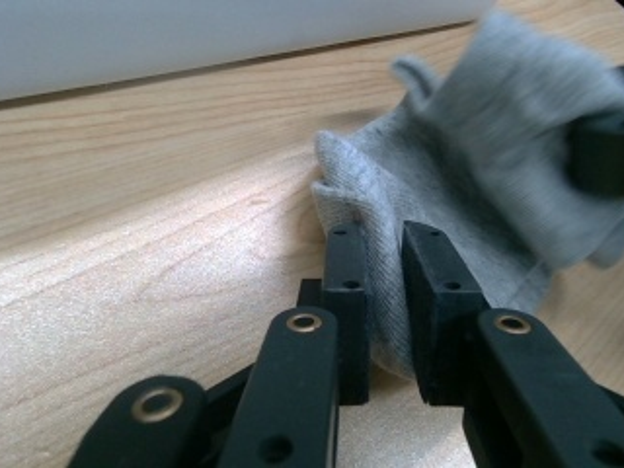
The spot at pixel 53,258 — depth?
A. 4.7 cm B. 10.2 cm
B
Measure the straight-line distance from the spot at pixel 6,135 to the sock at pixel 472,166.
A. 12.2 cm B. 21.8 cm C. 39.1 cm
A
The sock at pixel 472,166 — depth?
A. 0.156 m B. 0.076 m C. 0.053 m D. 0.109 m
D
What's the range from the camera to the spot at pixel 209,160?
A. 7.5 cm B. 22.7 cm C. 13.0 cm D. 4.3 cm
C
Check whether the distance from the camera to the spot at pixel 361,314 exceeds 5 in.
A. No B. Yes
A
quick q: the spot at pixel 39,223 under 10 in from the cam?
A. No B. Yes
B
